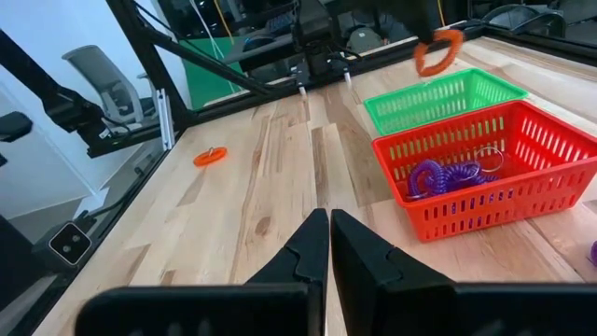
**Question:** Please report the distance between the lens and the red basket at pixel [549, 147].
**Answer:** ~26.5 centimeters

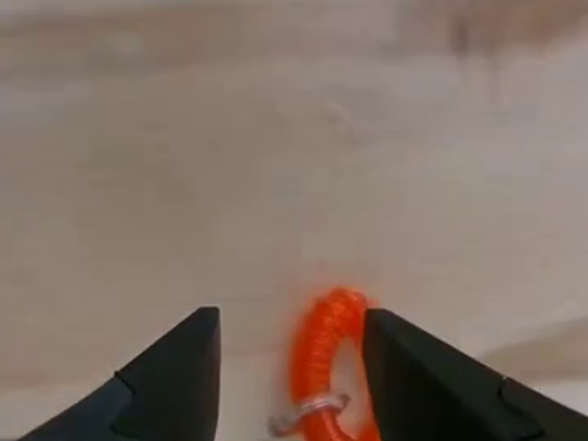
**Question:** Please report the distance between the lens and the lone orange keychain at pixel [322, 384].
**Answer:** ~16.1 centimeters

